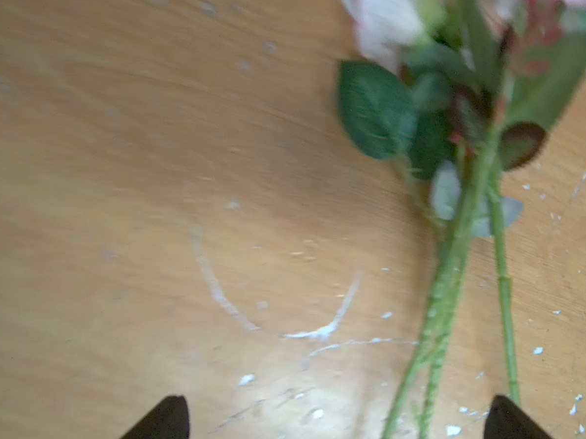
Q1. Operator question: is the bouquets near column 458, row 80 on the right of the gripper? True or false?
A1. True.

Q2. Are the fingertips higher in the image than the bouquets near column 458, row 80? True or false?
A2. False.

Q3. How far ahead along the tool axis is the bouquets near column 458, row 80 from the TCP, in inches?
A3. About 4 inches.

